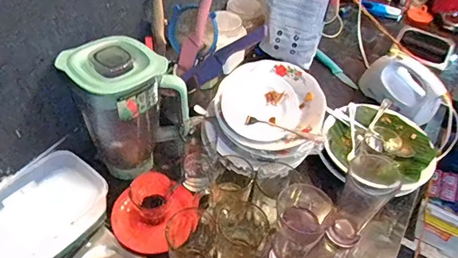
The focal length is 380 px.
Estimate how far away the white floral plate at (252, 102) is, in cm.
74.5
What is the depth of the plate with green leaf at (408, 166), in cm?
79.0
